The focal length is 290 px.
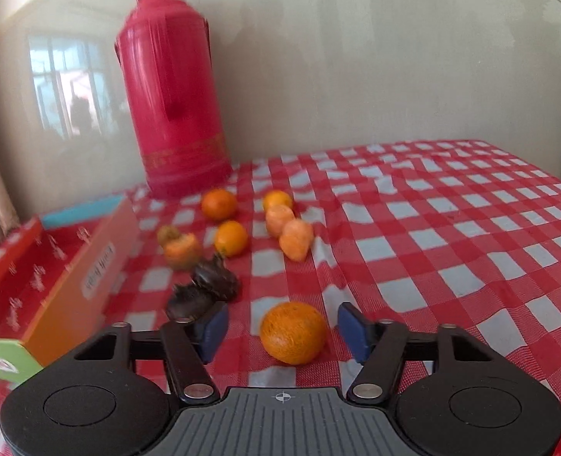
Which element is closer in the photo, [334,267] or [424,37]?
[334,267]

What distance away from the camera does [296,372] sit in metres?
0.154

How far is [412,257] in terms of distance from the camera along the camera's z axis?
232 mm

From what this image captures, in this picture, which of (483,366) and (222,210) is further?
(222,210)

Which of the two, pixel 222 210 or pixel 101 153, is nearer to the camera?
pixel 222 210

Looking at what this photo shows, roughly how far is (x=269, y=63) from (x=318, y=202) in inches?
12.42

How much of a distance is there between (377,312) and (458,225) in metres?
0.156

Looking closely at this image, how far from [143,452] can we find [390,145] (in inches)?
23.23

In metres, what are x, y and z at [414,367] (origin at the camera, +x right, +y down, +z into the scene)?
(0.078, 0.080, 0.140)

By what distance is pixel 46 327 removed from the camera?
0.137m

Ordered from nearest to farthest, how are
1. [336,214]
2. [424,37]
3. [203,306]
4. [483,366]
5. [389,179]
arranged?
[483,366] < [203,306] < [336,214] < [389,179] < [424,37]

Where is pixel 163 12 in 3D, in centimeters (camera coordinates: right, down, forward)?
(-16.2, -29.9, 29.0)

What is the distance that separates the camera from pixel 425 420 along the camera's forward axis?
1.76 inches

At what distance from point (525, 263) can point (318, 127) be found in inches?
17.52

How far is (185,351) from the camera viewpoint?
0.077m

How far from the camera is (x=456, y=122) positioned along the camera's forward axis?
0.548 m

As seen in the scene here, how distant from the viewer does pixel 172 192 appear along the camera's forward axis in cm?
41.7

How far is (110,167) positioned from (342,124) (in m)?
0.491

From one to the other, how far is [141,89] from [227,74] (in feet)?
0.620

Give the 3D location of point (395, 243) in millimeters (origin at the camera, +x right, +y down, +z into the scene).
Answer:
(107, 14, 253)

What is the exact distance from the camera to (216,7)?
1.348ft

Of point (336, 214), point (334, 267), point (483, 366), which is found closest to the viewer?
point (483, 366)

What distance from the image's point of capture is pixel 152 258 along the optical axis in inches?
11.29
